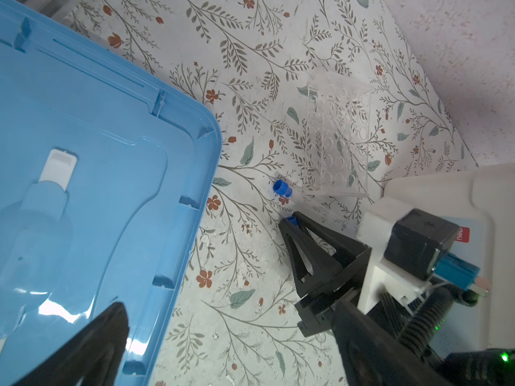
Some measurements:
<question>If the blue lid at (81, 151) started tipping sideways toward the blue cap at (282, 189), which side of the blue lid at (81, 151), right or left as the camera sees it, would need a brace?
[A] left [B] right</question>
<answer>[B]</answer>
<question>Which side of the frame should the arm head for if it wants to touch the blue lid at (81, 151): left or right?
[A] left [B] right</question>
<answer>[A]</answer>
